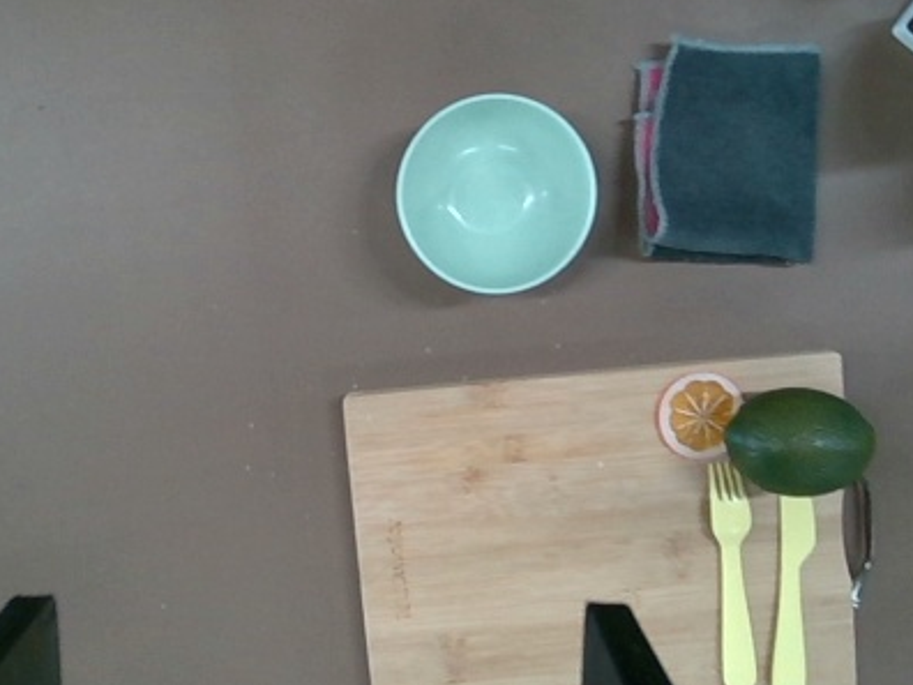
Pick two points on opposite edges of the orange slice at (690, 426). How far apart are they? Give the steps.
True size ≈ 5.6 cm
Edge pixels: (680, 455), (709, 375)
Apparent size = √((709 - 680)² + (455 - 375)²) = 85 px
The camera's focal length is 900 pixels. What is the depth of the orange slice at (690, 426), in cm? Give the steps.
Distance from the camera = focal length × true size / apparent size = 900 × 5.6 / 85 = 59.3 cm
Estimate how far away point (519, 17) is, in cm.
57.8
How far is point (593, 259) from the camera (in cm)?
59.0
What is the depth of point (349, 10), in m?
0.580
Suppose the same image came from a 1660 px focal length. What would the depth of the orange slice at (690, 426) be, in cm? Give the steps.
Distance from the camera = focal length × true size / apparent size = 1660 × 5.6 / 85 = 109.4 cm
